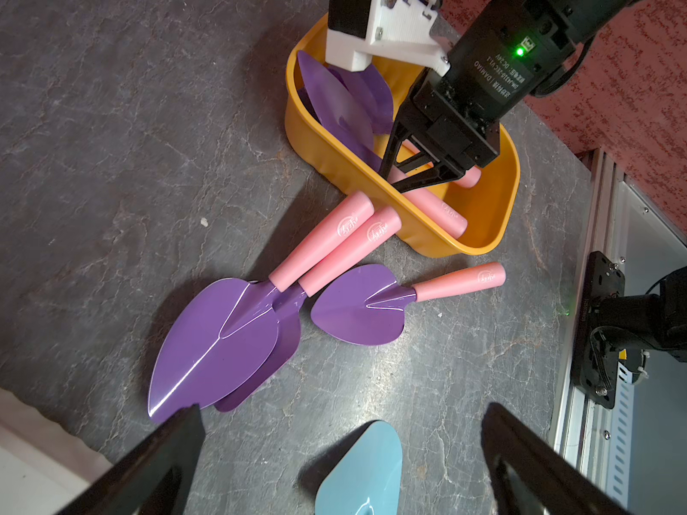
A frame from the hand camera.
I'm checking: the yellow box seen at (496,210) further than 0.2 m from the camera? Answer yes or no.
Yes.

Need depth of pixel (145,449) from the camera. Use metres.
0.074 m.

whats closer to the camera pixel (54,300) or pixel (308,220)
Pixel (54,300).

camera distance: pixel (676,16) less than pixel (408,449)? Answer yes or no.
No.

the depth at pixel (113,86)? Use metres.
0.235 m.

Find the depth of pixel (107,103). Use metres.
0.230 m.

